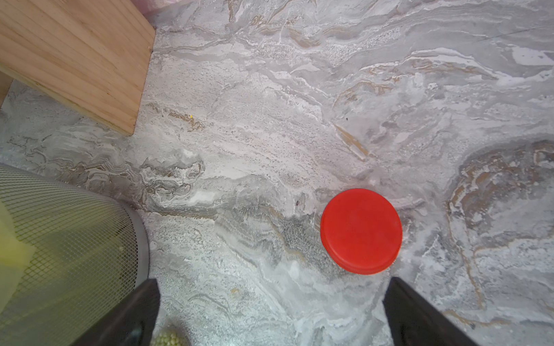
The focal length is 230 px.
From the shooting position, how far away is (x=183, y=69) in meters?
0.358

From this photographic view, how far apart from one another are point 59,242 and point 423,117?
35.9cm

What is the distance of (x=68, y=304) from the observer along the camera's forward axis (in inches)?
7.51

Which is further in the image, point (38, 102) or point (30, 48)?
point (38, 102)

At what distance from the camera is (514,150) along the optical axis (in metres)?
0.218

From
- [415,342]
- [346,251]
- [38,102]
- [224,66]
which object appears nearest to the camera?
[415,342]

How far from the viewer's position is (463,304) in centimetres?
19.8

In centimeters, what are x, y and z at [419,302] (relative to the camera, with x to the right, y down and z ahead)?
(4.8, 4.0, 8.2)

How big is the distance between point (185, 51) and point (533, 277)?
475mm

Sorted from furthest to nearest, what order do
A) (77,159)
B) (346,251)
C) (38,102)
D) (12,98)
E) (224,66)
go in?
(12,98)
(38,102)
(77,159)
(224,66)
(346,251)

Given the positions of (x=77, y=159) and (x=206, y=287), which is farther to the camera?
(x=77, y=159)

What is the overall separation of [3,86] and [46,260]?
0.568 m

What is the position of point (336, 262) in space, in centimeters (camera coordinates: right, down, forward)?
(5.4, 7.6, 21.9)

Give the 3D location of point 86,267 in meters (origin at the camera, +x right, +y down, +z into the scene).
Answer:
(-0.175, 0.080, 0.210)

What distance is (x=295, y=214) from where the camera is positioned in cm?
25.2

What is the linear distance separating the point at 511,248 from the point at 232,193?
0.261 metres

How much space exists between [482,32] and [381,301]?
0.286 m

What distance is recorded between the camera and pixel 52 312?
0.179 metres

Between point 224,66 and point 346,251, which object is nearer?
point 346,251

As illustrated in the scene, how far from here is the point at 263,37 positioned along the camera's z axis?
334mm

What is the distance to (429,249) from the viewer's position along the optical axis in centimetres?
21.4

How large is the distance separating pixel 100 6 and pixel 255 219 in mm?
346

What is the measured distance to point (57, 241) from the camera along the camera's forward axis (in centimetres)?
18.9
